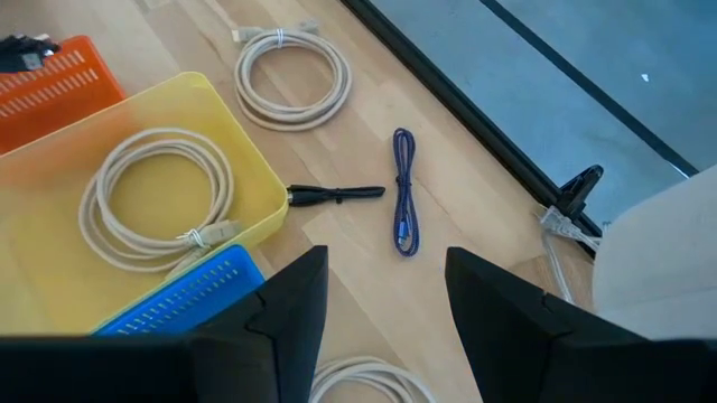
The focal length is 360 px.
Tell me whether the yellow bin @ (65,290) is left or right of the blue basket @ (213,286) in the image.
Left.
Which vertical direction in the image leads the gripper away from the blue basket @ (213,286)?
Up.
